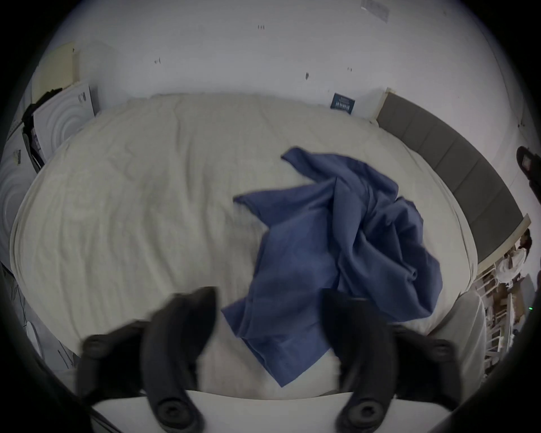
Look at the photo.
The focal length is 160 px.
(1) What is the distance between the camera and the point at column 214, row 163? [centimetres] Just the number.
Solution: 26.0
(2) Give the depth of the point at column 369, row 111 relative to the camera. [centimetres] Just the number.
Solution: 90.8
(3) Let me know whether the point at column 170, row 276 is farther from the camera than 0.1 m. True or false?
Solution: true
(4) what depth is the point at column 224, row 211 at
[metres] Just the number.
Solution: 0.207
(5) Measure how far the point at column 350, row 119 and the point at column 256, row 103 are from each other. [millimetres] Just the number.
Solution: 537
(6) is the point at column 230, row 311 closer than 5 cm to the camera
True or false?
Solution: false
